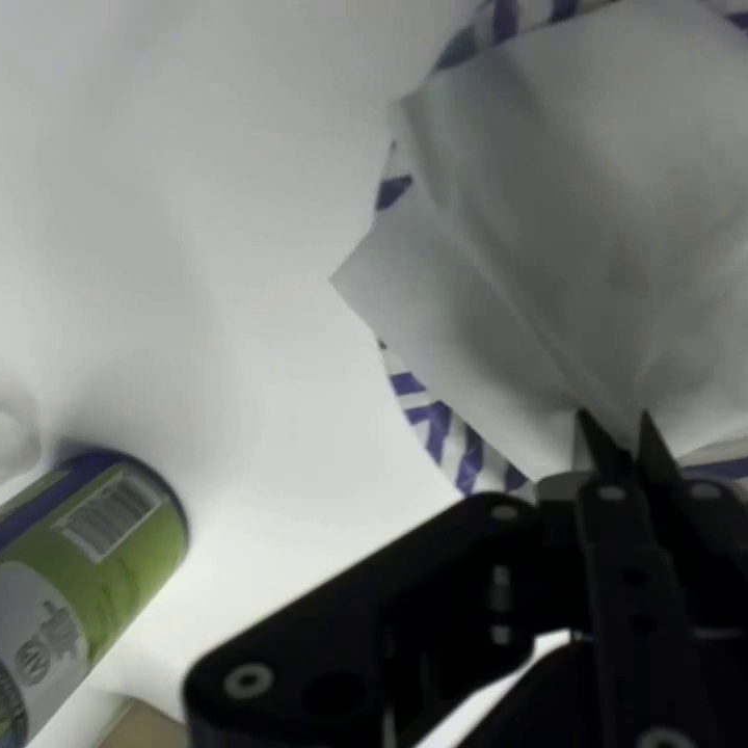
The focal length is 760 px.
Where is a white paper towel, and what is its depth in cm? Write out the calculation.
Location: (621, 263)
Edge pixels: (497, 49), (721, 439)
Size in pixels = sqrt((721 - 497)^2 + (439 - 49)^2) = 450 px
Physical size: about 9.6 cm
Depth = focal length * physical size / size in pixels = 760 * 9.6 / 450 = 16.2 cm
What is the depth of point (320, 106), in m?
0.20
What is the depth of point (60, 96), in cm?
20.5
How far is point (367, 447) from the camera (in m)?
0.23
